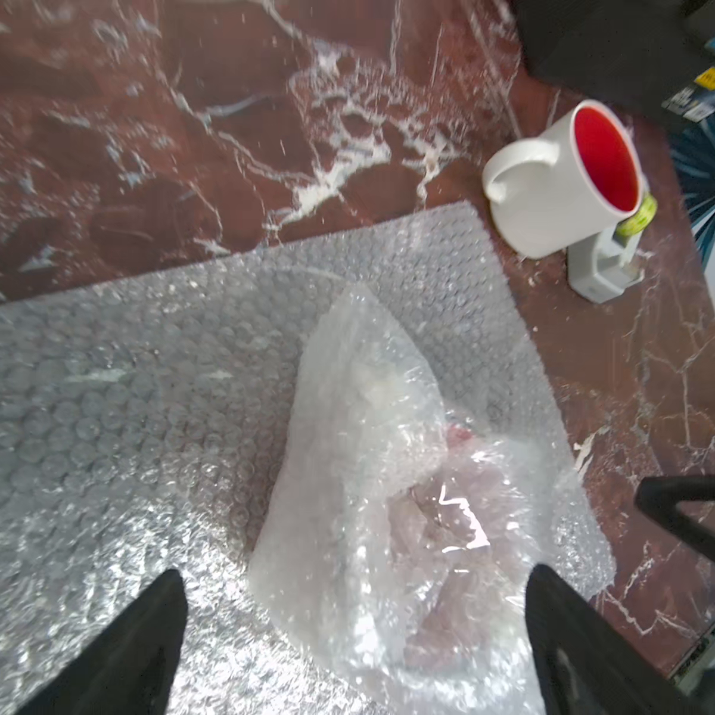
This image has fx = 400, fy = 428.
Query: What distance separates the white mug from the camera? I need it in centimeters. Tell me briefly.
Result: 28.5 cm.
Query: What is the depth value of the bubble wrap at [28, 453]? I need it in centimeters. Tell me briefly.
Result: Somewhere near 17.0 cm.
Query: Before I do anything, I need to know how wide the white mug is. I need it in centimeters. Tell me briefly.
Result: Just about 8.1 cm.
